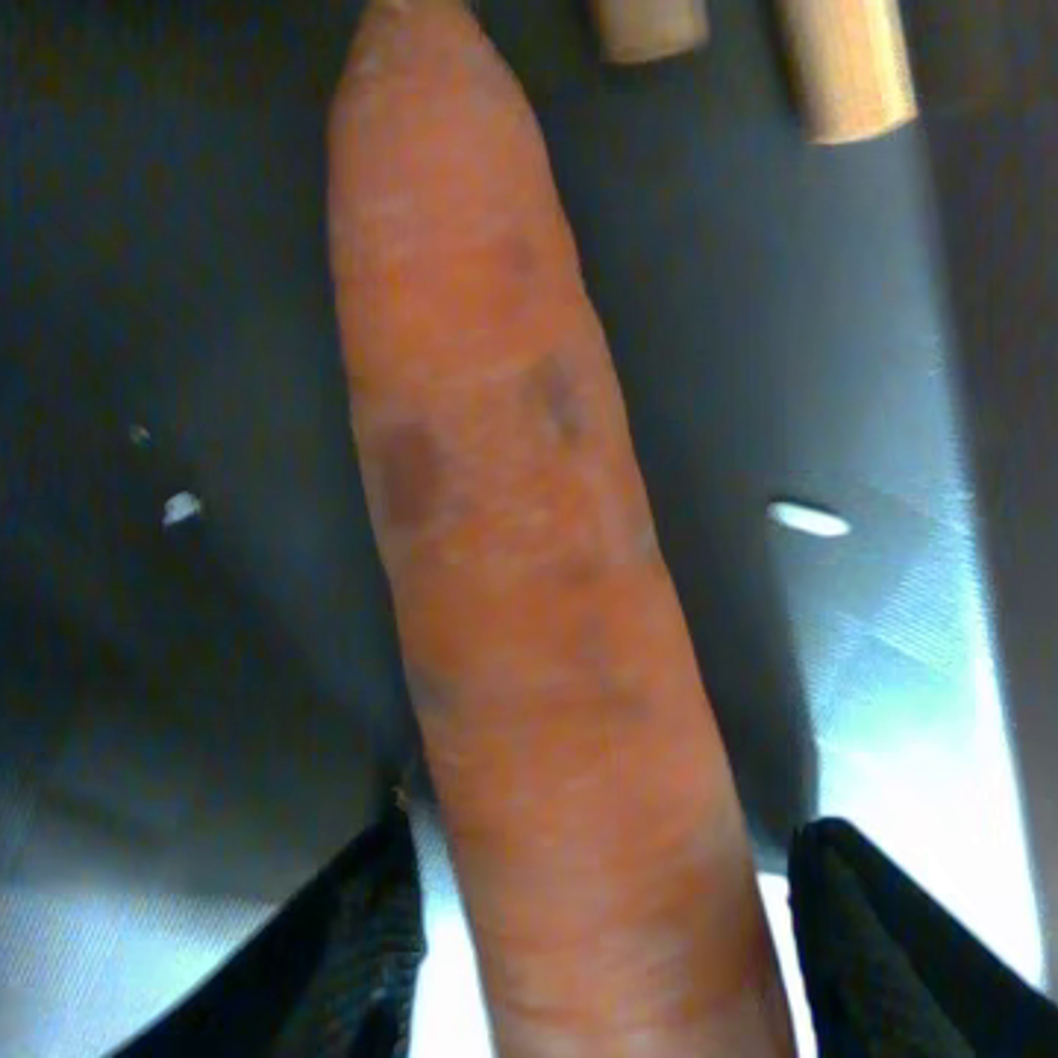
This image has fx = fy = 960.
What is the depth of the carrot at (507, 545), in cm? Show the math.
Physical span ≈ 2.1 cm
Edge pixels: (390, 574), (646, 511)
Apparent span = √((646 − 390)² + (574 − 511)²) = 264 px
Distance = focal length × physical span / apparent span = 960 × 2.1 / 264 = 7.6 cm
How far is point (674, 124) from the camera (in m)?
0.08
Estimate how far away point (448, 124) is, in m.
0.07
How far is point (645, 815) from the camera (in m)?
0.07
